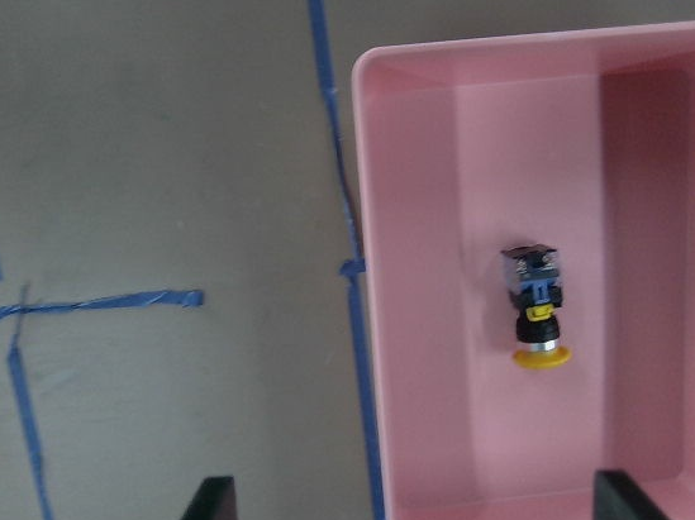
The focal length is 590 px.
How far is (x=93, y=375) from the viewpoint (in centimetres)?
40.7

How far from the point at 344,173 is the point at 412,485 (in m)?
0.226

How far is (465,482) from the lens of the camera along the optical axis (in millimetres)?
419

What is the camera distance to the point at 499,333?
1.326 ft

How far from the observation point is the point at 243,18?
0.376 m

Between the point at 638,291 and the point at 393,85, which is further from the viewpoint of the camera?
the point at 638,291

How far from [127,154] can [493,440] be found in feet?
1.042

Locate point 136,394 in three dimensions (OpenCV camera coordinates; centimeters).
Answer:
(-14.6, 9.3, 41.0)

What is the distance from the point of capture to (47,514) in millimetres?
421

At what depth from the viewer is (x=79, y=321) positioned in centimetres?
40.2

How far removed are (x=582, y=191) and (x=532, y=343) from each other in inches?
4.29

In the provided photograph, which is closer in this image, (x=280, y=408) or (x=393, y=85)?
(x=393, y=85)

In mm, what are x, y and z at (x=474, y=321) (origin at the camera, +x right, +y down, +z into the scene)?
(87, 43, 402)

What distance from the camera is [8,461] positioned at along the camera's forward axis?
1.364 feet

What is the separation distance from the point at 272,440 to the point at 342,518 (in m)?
0.077

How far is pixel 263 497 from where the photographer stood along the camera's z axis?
1.379 feet

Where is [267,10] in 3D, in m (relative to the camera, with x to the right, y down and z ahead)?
(-0.050, -0.157, 0.375)

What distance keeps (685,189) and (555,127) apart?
0.333 ft

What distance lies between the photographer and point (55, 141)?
0.385 metres

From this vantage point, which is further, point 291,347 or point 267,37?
point 291,347

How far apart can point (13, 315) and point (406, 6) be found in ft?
1.083
